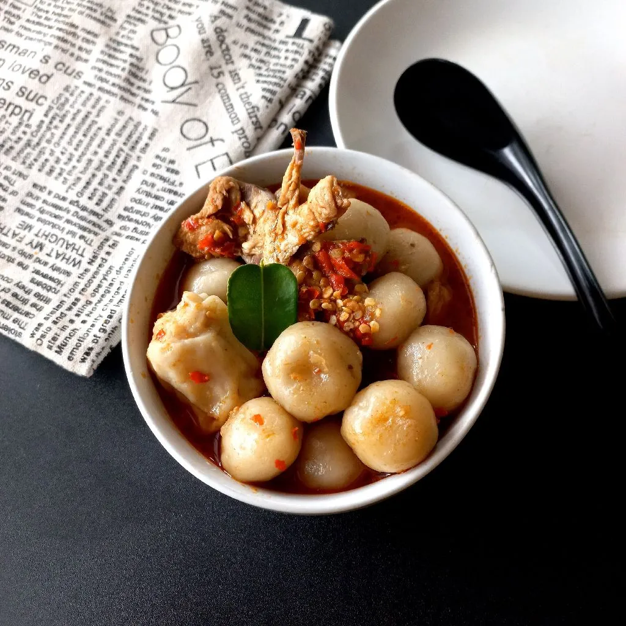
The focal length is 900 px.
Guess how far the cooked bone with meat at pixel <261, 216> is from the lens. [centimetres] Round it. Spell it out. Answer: Thirty-two centimetres
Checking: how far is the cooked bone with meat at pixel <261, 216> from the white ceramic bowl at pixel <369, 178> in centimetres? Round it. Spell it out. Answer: Four centimetres
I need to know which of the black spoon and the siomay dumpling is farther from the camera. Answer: The black spoon
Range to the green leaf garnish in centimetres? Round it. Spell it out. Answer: Thirty centimetres
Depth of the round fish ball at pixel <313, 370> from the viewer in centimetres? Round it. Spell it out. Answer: Twenty-nine centimetres
